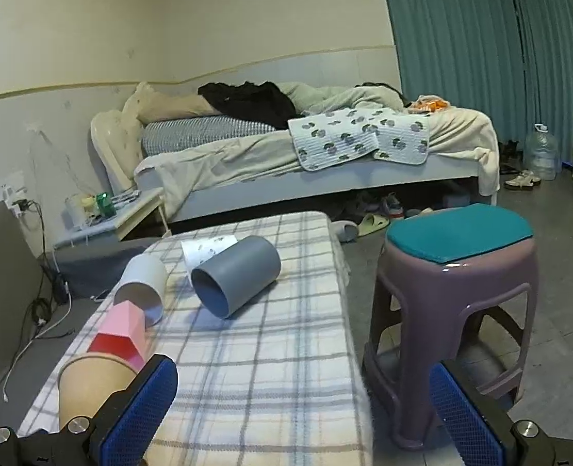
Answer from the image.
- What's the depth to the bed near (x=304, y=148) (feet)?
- It's roughly 5.0 ft from the lens.
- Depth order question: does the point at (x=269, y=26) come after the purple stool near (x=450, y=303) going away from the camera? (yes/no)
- Yes
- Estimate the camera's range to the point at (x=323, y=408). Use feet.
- 0.8 ft, roughly.
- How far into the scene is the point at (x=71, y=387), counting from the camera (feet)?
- Close to 0.6 ft.
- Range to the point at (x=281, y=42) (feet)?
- The depth is 8.5 ft.
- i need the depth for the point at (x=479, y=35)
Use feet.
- Approximately 7.9 ft.
